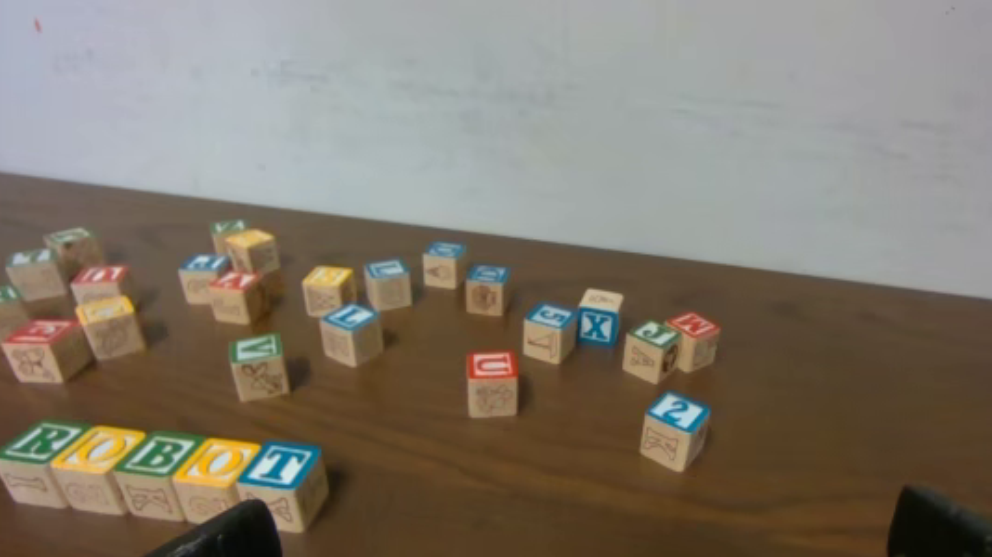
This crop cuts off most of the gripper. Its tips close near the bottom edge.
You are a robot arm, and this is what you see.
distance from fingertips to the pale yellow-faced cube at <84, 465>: 306 millimetres.
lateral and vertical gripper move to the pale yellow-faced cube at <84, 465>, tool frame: Left 236 millimetres and down 107 millimetres.
